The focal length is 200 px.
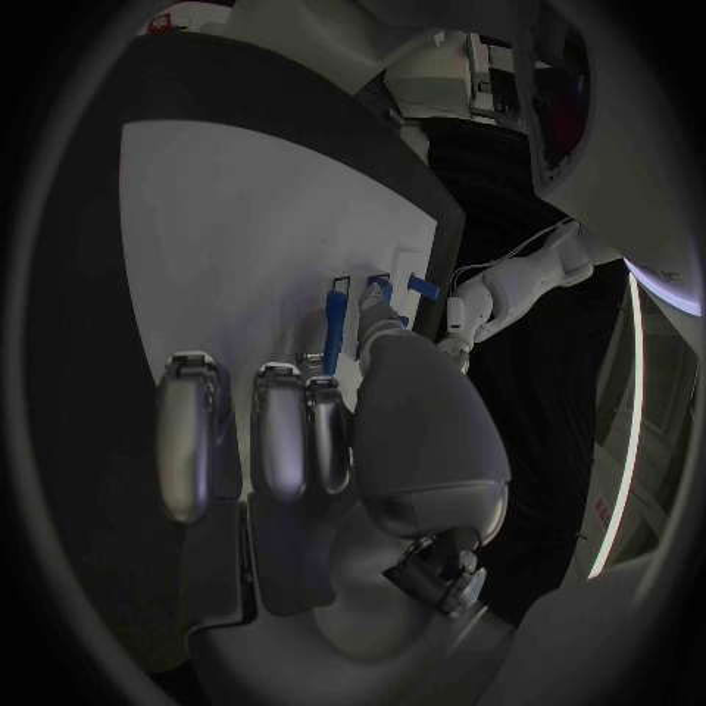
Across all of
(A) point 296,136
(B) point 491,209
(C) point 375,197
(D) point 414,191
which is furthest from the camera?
(B) point 491,209

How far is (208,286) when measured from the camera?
0.081 metres

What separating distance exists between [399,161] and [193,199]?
190 mm

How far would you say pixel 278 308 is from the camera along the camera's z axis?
0.398ft

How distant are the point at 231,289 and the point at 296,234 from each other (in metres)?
0.047

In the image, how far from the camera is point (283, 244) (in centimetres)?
10.7

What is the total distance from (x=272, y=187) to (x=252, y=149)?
0.020m

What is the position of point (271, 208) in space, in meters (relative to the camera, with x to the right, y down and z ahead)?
(-0.042, -0.063, 0.093)

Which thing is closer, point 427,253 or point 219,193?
point 219,193

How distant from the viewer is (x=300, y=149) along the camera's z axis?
0.091 meters

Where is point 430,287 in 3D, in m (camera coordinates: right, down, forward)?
(0.111, -0.070, 0.250)

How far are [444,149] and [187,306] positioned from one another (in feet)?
4.678

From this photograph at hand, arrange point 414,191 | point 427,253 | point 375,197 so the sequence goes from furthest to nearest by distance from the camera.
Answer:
point 427,253, point 414,191, point 375,197

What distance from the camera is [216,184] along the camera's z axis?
0.067m

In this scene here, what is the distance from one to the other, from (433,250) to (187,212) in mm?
369

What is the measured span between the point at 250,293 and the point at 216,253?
0.027m

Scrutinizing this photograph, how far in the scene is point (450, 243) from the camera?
0.431m

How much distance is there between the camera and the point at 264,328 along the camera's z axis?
117 millimetres

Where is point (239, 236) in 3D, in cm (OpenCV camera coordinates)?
(-5.5, -4.7, 8.5)

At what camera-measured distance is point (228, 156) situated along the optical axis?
0.213ft

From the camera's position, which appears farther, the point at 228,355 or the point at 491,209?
the point at 491,209

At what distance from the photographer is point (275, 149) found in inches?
3.17

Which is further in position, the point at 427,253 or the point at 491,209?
the point at 491,209
